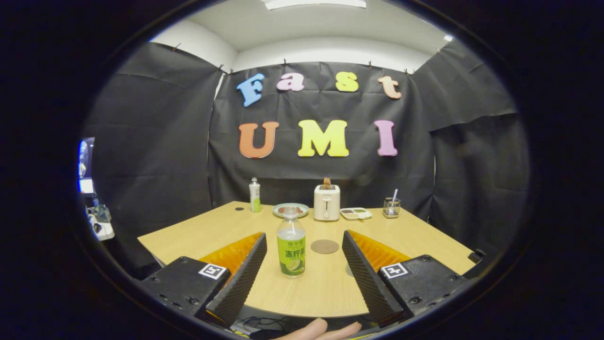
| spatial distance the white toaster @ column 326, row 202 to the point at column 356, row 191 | 14.9 in |
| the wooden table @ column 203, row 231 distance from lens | 17.5 in |
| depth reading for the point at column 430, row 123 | 33.1 in |
